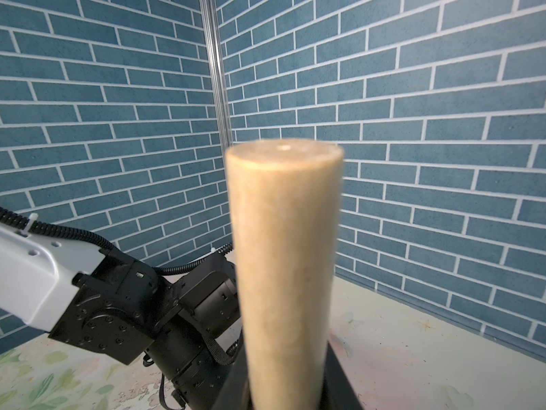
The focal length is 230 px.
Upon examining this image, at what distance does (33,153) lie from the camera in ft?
1.755

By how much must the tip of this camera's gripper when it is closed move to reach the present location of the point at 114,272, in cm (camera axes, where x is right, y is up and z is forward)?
(-15.1, -0.5, 12.5)

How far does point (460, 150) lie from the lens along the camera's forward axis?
1.346 ft

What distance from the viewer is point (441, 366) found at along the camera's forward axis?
0.378 m

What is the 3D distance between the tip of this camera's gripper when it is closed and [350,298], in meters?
0.520

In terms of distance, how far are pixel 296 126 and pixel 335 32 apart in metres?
0.212

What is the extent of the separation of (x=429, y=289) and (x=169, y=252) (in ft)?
2.482

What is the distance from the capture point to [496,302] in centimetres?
42.2

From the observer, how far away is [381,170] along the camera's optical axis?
1.689 feet

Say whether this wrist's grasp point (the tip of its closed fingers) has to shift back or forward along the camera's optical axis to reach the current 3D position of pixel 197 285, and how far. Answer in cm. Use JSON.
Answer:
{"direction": "forward", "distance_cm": 13.8}

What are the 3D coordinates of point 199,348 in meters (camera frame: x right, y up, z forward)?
(-0.077, -0.141, 0.242)

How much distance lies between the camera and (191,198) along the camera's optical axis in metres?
0.815

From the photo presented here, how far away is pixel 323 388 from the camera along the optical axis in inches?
2.74

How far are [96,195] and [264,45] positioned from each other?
589 mm

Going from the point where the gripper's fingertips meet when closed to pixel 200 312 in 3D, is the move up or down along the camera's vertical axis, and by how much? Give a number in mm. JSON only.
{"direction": "down", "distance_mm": 47}

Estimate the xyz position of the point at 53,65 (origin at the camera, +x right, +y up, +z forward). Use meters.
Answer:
(-0.486, 0.287, 0.539)

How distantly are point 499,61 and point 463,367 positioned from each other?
0.469 metres

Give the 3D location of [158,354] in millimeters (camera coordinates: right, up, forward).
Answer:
(-114, -139, 230)

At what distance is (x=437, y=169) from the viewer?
17.31 inches

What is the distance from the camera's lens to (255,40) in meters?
0.671

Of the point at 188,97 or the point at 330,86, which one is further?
the point at 188,97

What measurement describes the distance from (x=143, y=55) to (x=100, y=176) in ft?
1.078

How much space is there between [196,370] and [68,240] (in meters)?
0.169

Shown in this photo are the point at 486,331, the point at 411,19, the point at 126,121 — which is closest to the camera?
the point at 411,19

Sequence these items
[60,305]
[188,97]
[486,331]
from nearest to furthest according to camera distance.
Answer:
1. [60,305]
2. [486,331]
3. [188,97]

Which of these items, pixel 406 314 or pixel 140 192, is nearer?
pixel 406 314

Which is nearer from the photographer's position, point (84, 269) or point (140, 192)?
point (84, 269)
